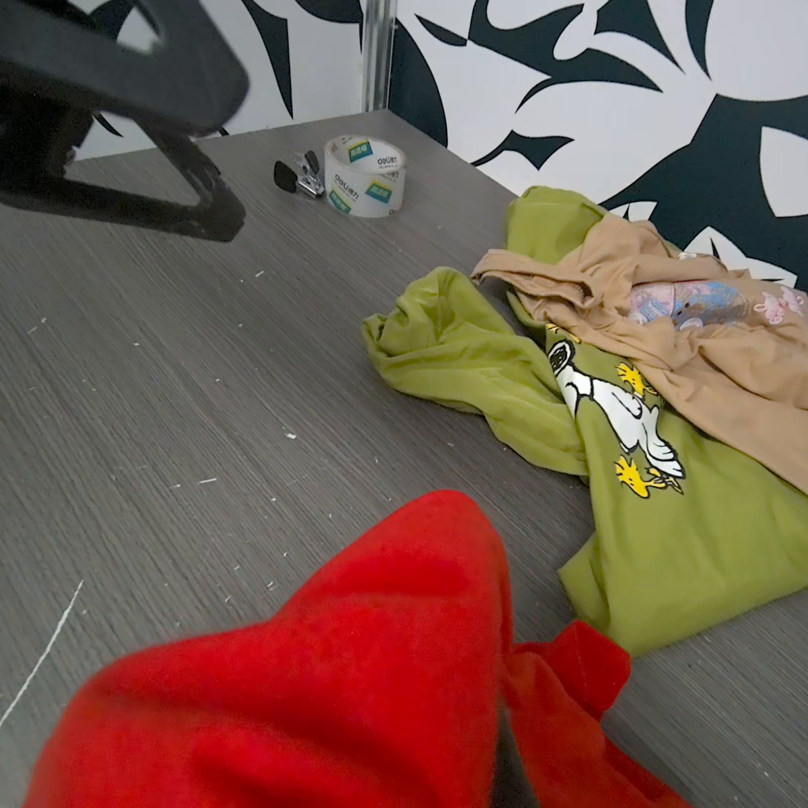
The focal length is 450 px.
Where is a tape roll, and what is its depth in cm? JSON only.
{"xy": [371, 192], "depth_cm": 48.8}
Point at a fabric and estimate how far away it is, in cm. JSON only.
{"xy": [712, 540], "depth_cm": 27.4}
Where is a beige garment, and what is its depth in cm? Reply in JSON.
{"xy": [739, 377], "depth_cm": 39.2}
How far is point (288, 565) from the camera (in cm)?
26.5
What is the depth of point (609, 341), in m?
0.365
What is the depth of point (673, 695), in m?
0.262
